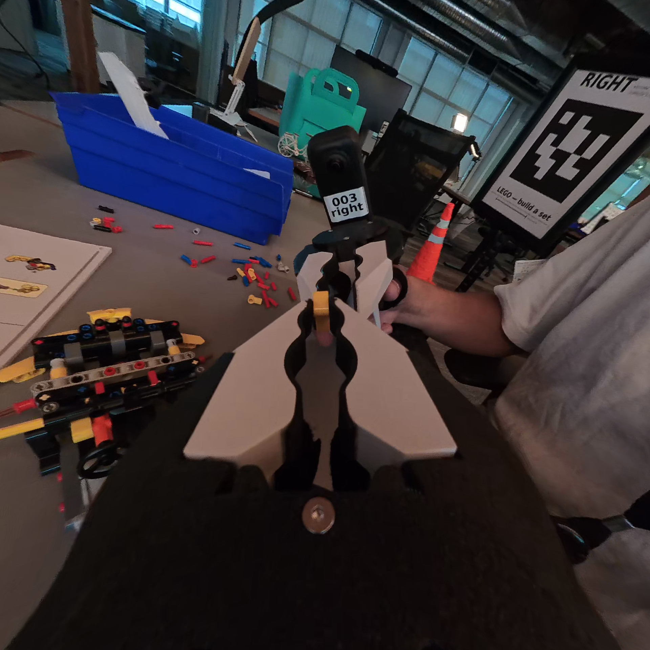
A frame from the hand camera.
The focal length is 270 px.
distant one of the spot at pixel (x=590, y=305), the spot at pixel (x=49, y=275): The spot at pixel (x=590, y=305)
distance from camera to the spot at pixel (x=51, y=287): 238 millimeters
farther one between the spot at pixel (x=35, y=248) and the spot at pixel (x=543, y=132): The spot at pixel (x=543, y=132)
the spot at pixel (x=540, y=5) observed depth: 3816 millimeters
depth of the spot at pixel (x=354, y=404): 76 millimeters
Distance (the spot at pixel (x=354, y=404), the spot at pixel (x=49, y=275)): 317 millimeters
